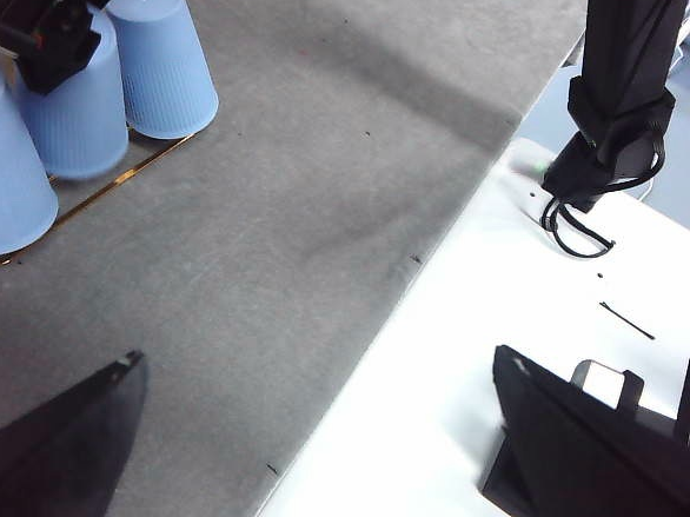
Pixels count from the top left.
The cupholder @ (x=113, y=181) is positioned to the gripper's left.
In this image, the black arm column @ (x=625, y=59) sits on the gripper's right.
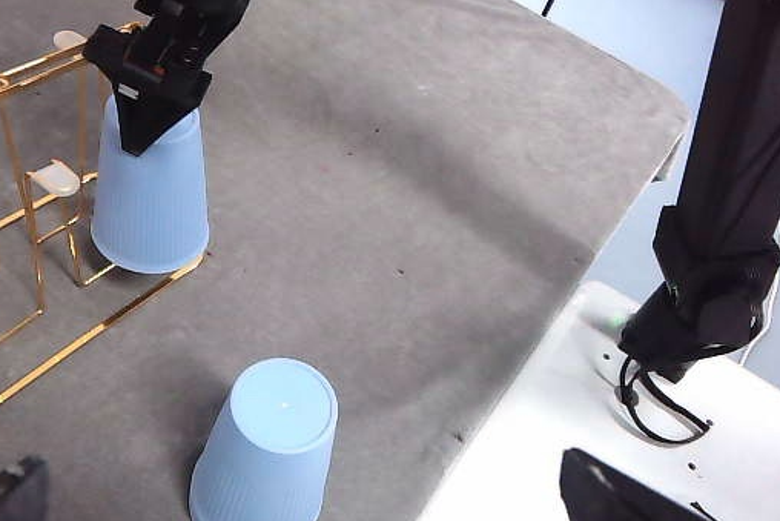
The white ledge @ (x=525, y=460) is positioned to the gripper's right.
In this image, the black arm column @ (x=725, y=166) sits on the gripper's right.
